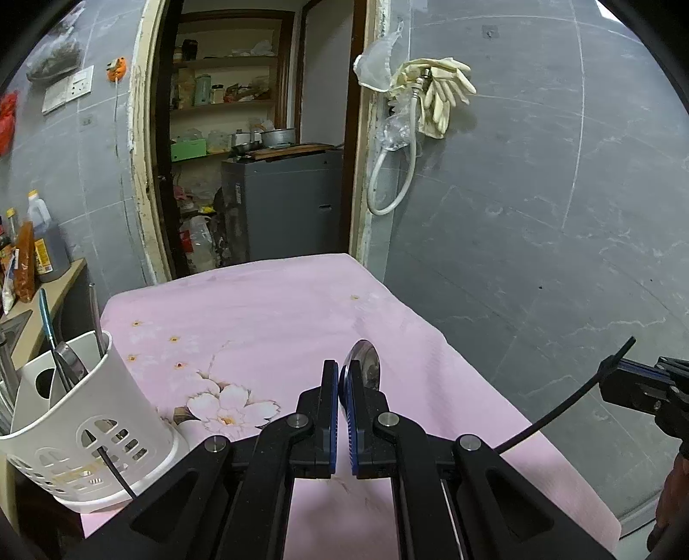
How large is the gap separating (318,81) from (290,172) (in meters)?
0.748

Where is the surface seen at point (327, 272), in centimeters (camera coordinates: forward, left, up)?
(46.3, 2.2, 5.0)

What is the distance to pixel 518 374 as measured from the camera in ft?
2.041

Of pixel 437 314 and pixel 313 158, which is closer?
pixel 437 314

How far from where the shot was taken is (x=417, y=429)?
74 mm

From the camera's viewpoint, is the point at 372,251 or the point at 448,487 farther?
the point at 372,251

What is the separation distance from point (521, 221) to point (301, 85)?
167.1 centimetres

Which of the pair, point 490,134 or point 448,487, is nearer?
point 448,487

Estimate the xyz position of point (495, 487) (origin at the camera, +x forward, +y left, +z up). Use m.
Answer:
(0.050, -0.043, -0.052)

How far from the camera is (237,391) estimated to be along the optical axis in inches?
9.90

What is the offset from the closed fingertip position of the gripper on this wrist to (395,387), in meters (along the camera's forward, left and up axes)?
(0.141, -0.060, -0.059)

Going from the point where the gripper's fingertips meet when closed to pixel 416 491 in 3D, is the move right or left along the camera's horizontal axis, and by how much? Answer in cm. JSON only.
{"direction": "right", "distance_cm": 1.9}

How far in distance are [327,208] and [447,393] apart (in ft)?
3.776

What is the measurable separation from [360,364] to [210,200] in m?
1.973

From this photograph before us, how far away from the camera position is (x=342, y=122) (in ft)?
3.608

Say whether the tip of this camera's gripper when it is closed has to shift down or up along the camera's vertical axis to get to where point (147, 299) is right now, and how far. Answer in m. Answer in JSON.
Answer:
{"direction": "up", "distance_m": 0.037}

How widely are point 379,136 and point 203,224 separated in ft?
4.210

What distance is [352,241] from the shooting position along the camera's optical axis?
39.69 inches

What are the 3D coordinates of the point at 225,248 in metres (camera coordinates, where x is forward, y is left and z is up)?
(1.611, 0.755, 0.341)

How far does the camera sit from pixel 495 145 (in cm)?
51.4

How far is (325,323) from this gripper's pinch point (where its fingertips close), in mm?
223

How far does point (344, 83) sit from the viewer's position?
3.199ft

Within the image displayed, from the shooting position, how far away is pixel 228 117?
147.2 cm

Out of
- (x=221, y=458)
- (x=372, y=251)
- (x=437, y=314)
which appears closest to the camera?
(x=221, y=458)

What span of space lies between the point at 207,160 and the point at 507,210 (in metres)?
1.889

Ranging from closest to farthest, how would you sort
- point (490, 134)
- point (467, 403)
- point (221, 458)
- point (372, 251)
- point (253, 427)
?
point (221, 458), point (253, 427), point (467, 403), point (490, 134), point (372, 251)

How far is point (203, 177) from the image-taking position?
1.611 metres
